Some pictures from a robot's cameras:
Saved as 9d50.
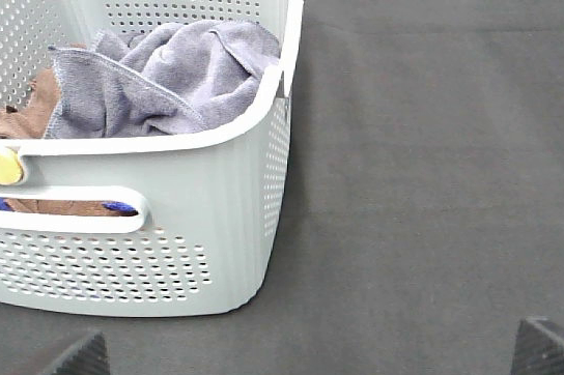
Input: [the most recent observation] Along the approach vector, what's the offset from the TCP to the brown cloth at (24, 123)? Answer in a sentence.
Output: The approach-axis offset between the TCP and the brown cloth at (24, 123) is 35.3 centimetres.
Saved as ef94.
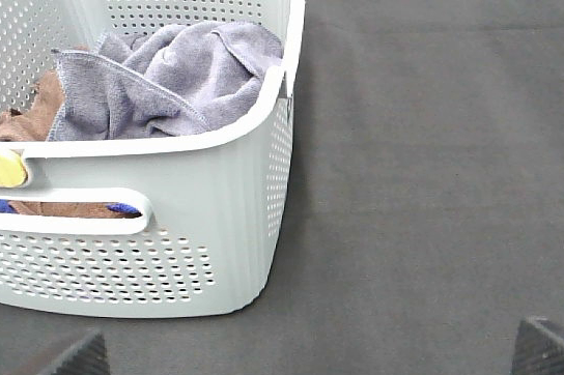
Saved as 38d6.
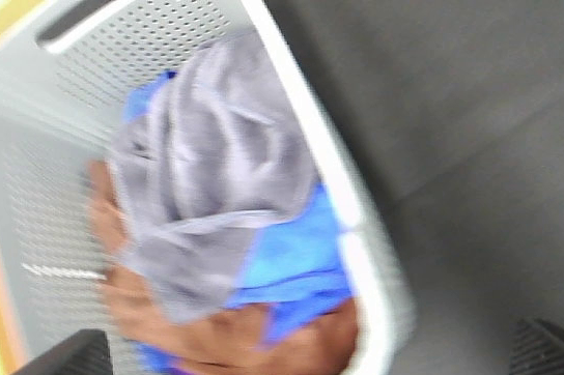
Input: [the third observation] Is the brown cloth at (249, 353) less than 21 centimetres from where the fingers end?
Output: No.
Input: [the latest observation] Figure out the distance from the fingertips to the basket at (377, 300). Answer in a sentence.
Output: The separation between the fingertips and the basket at (377, 300) measures 14.5 centimetres.
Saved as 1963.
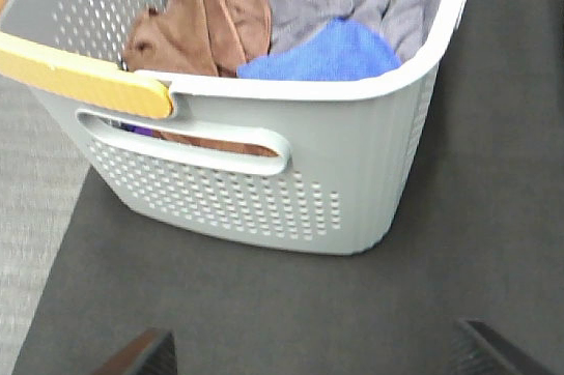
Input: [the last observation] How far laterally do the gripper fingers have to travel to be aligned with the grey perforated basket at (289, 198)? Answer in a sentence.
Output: The lateral offset of the grey perforated basket at (289, 198) from the gripper fingertips is 0.8 centimetres to the left.
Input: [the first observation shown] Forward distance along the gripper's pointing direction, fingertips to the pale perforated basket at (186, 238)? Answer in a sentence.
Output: The gripper's remaining advance to be level with the pale perforated basket at (186, 238) is 19.4 centimetres.
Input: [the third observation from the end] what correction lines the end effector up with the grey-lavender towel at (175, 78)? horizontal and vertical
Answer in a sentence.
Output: The end effector points straight at the grey-lavender towel at (175, 78) after shifting 11.6 centimetres to the left and 3.2 centimetres up.
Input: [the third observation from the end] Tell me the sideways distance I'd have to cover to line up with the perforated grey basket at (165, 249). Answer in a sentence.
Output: To be in line with the perforated grey basket at (165, 249), the fingertips should slide 8.8 centimetres to the left.
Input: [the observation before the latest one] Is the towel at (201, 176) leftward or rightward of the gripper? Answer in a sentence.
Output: Horizontally, the towel at (201, 176) is offset from the gripper to the left.
